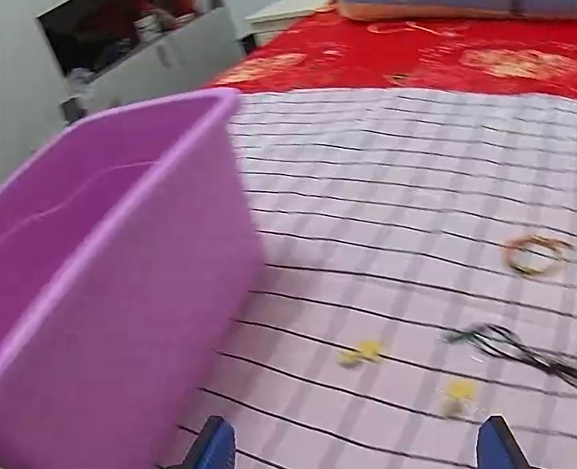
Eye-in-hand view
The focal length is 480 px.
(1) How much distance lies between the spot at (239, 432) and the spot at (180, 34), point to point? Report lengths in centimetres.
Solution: 221.3 cm
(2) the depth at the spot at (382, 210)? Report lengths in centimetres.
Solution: 52.2 cm
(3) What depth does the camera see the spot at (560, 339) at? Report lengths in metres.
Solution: 0.333 m
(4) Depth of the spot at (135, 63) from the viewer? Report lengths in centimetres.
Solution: 200.5 cm
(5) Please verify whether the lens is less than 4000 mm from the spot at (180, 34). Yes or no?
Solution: Yes
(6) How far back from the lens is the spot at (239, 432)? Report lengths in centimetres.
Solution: 35.6 cm
